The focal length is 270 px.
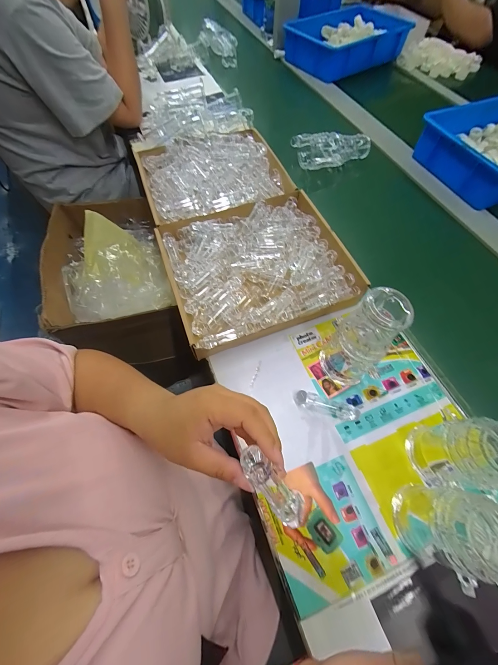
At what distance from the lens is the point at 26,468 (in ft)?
0.63

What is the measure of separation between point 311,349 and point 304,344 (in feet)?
0.05

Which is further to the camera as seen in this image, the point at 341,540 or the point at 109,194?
the point at 109,194

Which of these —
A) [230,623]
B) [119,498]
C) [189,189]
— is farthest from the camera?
[189,189]

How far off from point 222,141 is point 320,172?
0.29 metres

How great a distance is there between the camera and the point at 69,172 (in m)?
0.76

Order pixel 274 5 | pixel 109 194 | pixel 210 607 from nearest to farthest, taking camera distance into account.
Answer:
1. pixel 210 607
2. pixel 109 194
3. pixel 274 5

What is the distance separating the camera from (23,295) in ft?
5.17

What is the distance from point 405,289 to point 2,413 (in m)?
0.91

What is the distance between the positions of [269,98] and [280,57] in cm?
28.5

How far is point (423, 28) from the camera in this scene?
1.08 m

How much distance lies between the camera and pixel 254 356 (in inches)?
17.73

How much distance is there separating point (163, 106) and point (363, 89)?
2.944 ft

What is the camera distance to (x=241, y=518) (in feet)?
1.41

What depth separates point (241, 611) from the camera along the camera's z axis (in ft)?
1.25

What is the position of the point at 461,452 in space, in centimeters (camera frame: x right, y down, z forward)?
(23.1, 13.1, 29.0)

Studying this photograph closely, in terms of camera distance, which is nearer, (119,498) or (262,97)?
(119,498)

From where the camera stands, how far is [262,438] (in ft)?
0.66

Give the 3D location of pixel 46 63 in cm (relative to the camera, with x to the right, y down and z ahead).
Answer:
(-43.0, -56.9, 56.3)

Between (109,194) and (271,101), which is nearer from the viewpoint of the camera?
(109,194)

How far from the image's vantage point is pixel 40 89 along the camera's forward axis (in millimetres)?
594

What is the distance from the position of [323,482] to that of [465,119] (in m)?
1.00

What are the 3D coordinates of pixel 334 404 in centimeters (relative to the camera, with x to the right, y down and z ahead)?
(13.3, 11.1, 40.9)
